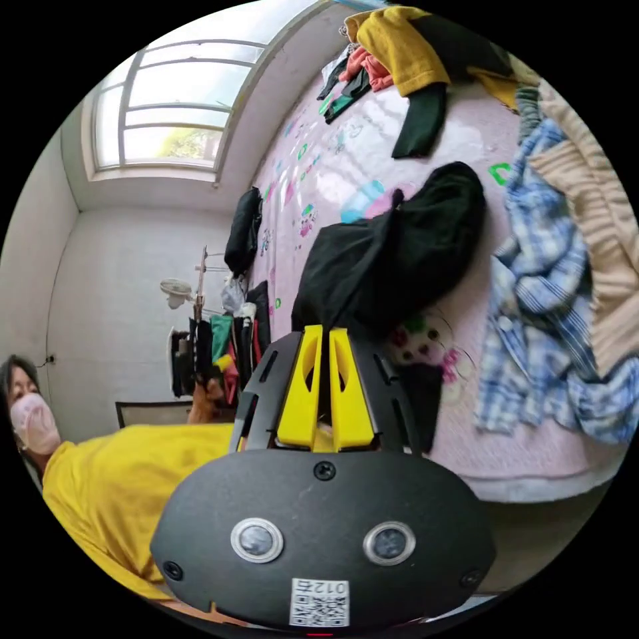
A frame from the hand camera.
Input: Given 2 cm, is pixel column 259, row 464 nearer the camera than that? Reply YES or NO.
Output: NO
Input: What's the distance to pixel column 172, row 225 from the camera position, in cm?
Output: The camera is 197.1 cm from pixel column 172, row 225.
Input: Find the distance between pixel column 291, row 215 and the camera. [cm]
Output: About 79.4 cm.
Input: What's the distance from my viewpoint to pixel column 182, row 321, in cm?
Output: I'd estimate 197.9 cm.
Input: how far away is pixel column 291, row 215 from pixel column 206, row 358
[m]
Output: It's about 0.822 m.
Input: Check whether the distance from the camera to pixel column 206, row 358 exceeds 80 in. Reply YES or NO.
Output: NO
